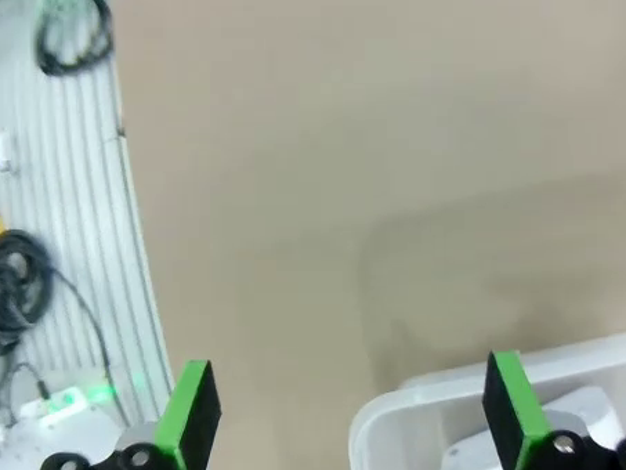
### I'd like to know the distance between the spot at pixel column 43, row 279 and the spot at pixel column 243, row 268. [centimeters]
About 40.3 centimeters.

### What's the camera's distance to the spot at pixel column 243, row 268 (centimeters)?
About 43.0 centimeters.

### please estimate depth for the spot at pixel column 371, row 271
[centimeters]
About 39.8 centimeters.

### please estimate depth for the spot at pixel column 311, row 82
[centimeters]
About 40.2 centimeters.

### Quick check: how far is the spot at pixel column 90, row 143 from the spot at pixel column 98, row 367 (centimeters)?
About 30.7 centimeters.

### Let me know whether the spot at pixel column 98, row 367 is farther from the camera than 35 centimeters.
Yes.

